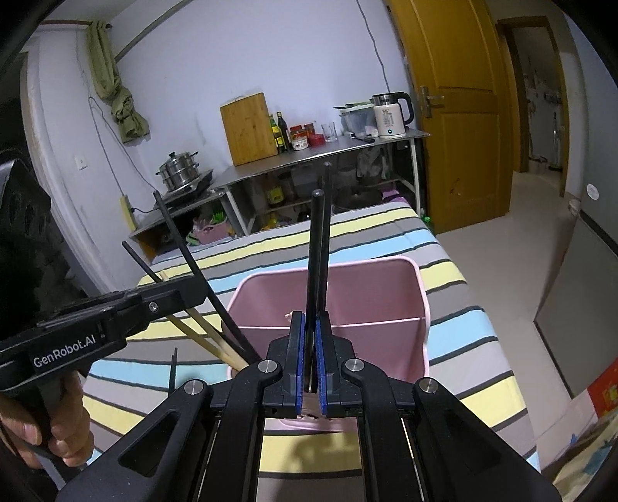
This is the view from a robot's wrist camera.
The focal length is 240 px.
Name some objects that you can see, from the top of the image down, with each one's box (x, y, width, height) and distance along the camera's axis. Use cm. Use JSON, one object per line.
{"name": "white electric kettle", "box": [371, 92, 43, 45], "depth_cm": 94.1}
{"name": "wooden cutting board", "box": [220, 93, 57, 73], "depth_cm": 133.0}
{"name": "clear plastic container", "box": [340, 103, 37, 35], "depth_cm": 118.8}
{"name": "drinking glass", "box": [321, 122, 17, 20], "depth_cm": 132.0}
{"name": "stainless steel pot", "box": [156, 151, 44, 41], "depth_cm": 119.6}
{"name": "clear plastic container", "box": [291, 163, 27, 36], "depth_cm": 145.7}
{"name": "pink plastic container", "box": [193, 219, 38, 26], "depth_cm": 126.9}
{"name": "pink plastic container", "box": [228, 256, 202, 127], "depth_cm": 19.8}

